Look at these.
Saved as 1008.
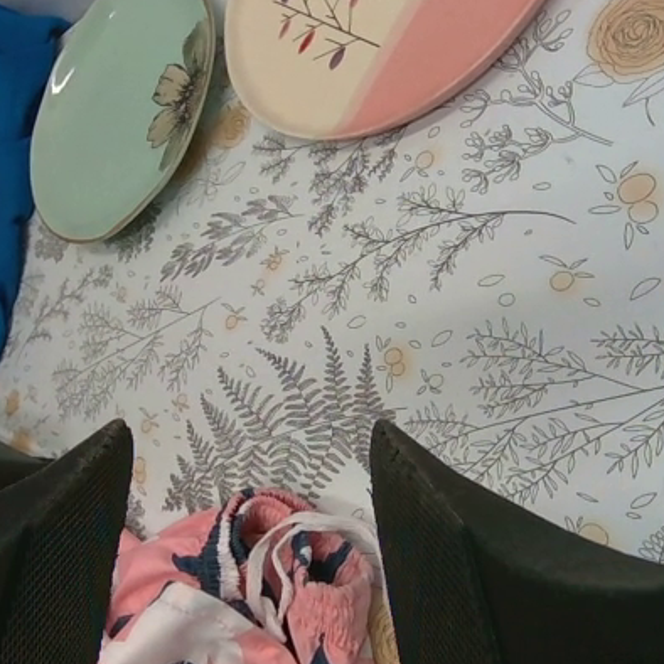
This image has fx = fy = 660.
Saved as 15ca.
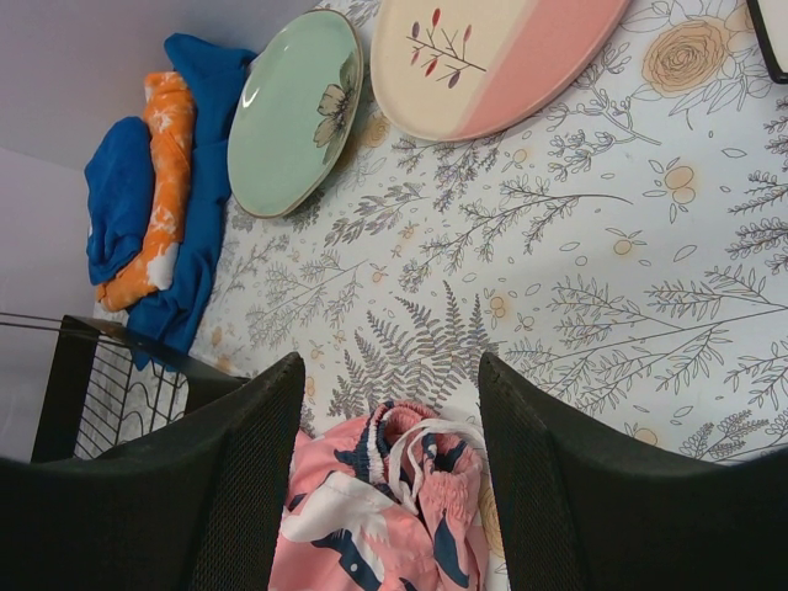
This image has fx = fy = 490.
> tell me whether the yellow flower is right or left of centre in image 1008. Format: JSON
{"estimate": "right"}
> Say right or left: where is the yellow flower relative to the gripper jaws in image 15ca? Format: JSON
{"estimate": "right"}
